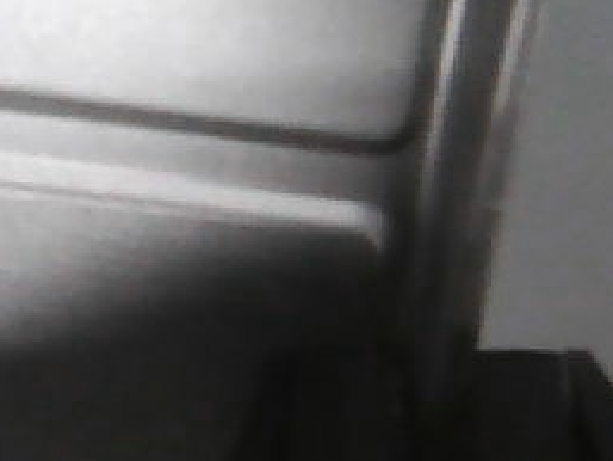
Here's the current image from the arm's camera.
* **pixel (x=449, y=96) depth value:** 12 cm
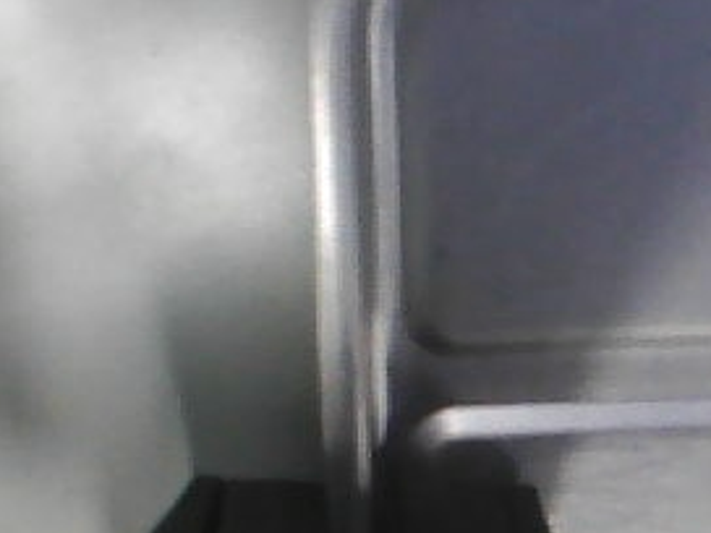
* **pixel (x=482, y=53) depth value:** 11 cm
